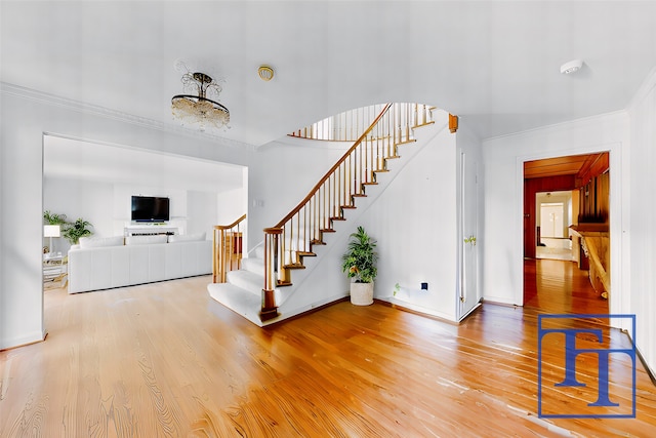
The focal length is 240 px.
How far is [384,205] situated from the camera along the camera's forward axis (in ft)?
12.7

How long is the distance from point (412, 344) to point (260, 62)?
9.98 ft

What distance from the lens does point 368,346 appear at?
2.51 m

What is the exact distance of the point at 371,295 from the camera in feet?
12.4

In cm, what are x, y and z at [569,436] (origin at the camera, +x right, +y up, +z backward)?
(143, -129, -145)

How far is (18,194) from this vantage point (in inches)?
98.7

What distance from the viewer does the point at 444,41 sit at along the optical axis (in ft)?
5.90

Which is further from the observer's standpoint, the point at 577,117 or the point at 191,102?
the point at 577,117

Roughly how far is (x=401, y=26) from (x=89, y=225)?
9936mm

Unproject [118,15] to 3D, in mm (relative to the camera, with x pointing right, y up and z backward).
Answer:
(-1386, 1342, -1617)

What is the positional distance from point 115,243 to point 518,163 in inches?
275

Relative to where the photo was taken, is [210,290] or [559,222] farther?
[559,222]

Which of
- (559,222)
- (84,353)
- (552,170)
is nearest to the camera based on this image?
(84,353)

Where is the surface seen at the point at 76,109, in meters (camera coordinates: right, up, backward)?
(-2.93, 1.28, -2.85)

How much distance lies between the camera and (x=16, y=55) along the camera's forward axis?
2023 mm

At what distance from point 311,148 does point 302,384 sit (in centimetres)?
465

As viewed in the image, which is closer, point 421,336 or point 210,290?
point 421,336

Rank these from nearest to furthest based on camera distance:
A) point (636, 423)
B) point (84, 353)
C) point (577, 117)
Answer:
point (636, 423), point (84, 353), point (577, 117)

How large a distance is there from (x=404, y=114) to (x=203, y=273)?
17.7 ft

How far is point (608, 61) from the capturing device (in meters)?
1.98

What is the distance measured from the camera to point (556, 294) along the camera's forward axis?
13.3 feet

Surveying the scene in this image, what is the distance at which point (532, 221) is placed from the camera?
7473 mm

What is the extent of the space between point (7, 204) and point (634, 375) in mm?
5939
